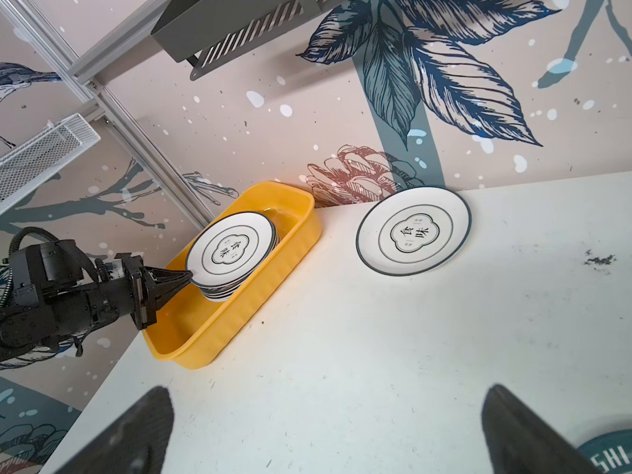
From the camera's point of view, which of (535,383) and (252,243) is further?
(252,243)

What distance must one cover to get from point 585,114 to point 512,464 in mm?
475

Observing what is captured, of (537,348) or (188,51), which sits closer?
(537,348)

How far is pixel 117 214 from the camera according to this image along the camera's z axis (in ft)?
2.375

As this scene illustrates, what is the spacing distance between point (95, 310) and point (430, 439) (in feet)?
1.531

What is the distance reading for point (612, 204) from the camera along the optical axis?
0.377m

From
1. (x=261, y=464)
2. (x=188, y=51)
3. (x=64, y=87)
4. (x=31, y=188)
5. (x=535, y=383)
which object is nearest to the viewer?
(x=535, y=383)

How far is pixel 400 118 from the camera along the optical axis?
0.493 metres

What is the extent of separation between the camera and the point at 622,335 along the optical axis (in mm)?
293

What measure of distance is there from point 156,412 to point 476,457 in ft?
1.023

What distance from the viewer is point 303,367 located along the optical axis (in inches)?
17.25

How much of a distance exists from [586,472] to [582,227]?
16.56 inches

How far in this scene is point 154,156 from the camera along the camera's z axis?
0.770 meters

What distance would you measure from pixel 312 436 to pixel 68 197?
638 millimetres

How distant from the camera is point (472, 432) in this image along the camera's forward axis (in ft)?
0.996

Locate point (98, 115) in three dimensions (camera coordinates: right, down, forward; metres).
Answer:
(-0.456, -0.241, 0.670)

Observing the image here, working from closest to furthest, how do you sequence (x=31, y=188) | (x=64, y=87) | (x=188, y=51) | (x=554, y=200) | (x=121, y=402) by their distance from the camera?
(x=188, y=51), (x=554, y=200), (x=31, y=188), (x=121, y=402), (x=64, y=87)

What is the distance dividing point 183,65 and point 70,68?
0.230m

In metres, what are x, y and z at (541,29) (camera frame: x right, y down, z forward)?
(0.265, -0.229, 0.347)

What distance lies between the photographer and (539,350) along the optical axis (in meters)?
0.319

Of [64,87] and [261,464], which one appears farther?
[64,87]

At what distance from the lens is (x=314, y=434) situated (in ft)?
1.229

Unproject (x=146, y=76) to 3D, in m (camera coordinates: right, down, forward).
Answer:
(-0.337, -0.299, 0.625)
